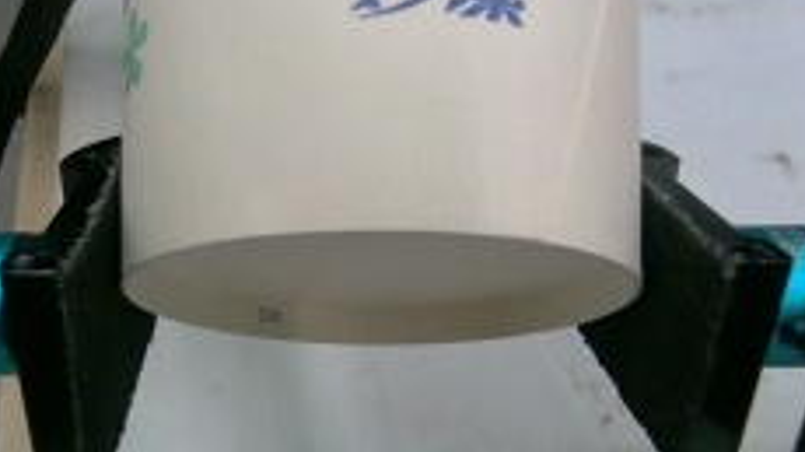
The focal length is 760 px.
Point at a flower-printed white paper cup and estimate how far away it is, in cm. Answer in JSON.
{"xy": [379, 166], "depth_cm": 7.0}
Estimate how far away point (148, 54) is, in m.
0.083
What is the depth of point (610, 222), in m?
0.079
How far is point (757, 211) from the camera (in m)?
0.249
